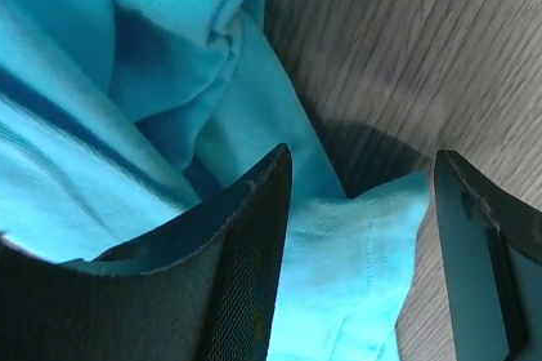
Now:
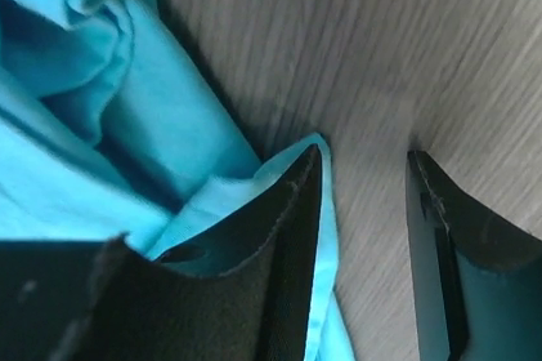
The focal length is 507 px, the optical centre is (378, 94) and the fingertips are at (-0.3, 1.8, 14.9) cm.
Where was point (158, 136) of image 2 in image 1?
[245, 157]
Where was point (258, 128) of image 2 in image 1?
[343, 150]
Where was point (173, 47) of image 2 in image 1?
[275, 68]
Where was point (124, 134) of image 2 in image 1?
[214, 156]
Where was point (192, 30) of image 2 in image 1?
[293, 53]
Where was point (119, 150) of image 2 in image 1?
[207, 173]
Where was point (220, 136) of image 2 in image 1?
[304, 157]
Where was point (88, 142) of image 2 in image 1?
[175, 166]
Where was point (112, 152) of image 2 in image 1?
[198, 176]
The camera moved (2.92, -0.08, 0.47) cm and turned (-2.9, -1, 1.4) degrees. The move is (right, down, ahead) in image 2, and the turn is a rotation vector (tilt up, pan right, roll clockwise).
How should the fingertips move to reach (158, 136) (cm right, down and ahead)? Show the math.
Same point in image 1: (245, 157)
Lens distortion: small
Without the rotation = (245, 157) rotated by (2.9, 1, -1.4) degrees = (256, 134)
Disparity in x = 256 − 158 = 98 px
Pixels from centre = 256 − 378 = -122 px
Depth = (focal length × move right − pixels from centre × move ahead) ÷ disparity = (507 × 2.92 − (-122) × 0.47) ÷ 98 = (1480.44 − (-57.34)) ÷ 98 = 1537.78 ÷ 98 = 15.7 cm
Right of the camera = (x − centre x) × depth ÷ focal length = (158 − 378) × 15.7 ÷ 507 = -6.8 cm
Down from the camera = (y − centre y) × depth ÷ focal length = (136 − 94) × 15.7 ÷ 507 = 1.3 cm
Offset = (right, down, depth) − fingertips = (-6.8, 1.3, 15.7) − (-0.3, 1.8, 14.9) = (-6.5, -0.5, 0.8) cm
Between the fingers? no
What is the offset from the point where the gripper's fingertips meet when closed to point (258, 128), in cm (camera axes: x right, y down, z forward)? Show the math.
Same point in image 1: (343, 150)
Lens distortion: small
Without the rotation = (343, 150) rotated by (2.9, 1, -1.4) degrees = (353, 125)
Disparity in x = 353 − 258 = 95 px
Pixels from centre = 353 − 378 = -25 px
Depth = (focal length × move right − pixels from centre × move ahead) ÷ disparity = (507 × 2.92 − (-25) × 0.47) ÷ 95 = (1480.44 − (-11.75)) ÷ 95 = 1492.19 ÷ 95 = 15.7 cm
Right of the camera = (x − centre x) × depth ÷ focal length = (258 − 378) × 15.7 ÷ 507 = -3.7 cm
Down from the camera = (y − centre y) × depth ÷ focal length = (128 − 94) × 15.7 ÷ 507 = 1.1 cm
Offset = (right, down, depth) − fingertips = (-3.7, 1.1, 15.7) − (-0.3, 1.8, 14.9) = (-3.4, -0.7, 0.8) cm
Between the fingers? maybe
